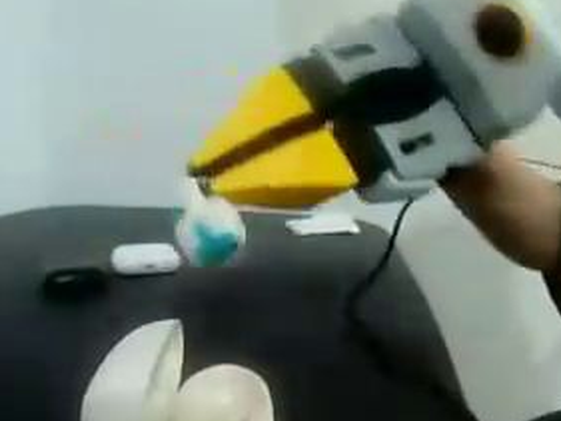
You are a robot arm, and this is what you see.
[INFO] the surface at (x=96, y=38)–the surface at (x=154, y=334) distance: 813 mm
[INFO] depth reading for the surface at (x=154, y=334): 109 mm
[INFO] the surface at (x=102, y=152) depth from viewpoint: 780 mm
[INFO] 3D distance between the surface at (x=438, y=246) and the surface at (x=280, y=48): 434 mm
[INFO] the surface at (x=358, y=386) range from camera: 182 mm
